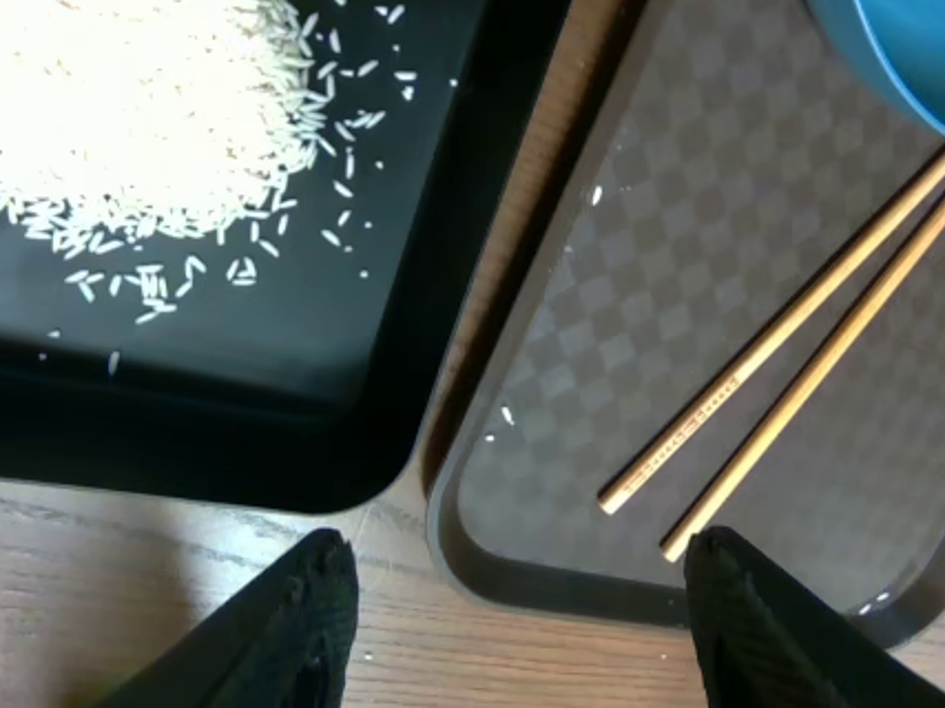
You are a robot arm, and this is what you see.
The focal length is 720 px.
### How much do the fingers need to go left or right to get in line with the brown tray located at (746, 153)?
8.4 centimeters to the right

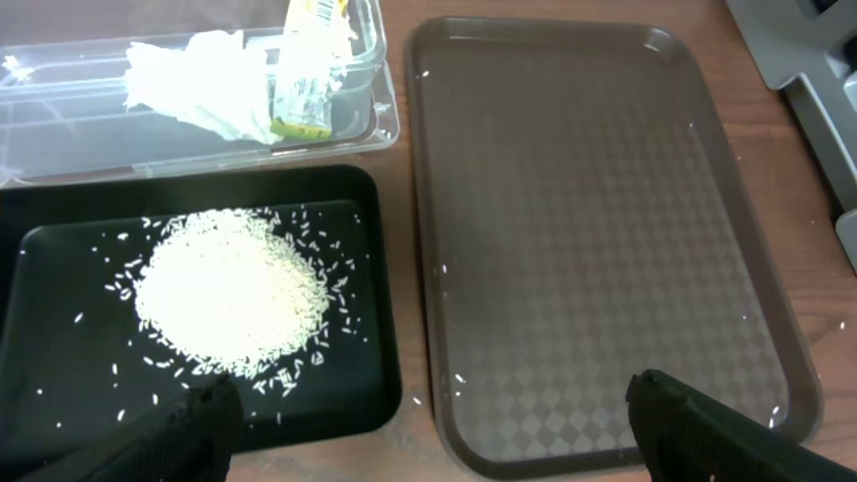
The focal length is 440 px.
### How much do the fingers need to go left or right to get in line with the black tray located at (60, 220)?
27.4 centimeters to the left

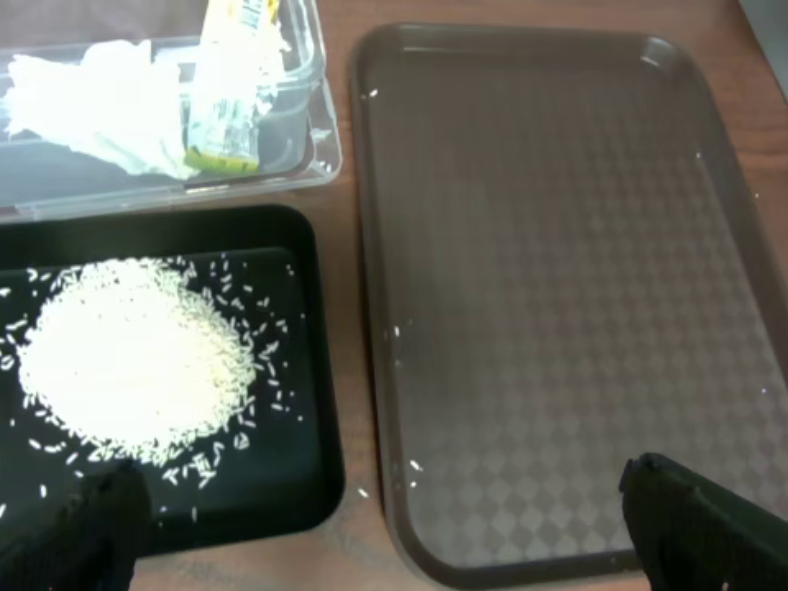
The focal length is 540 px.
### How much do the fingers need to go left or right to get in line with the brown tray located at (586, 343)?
13.9 centimeters to the right

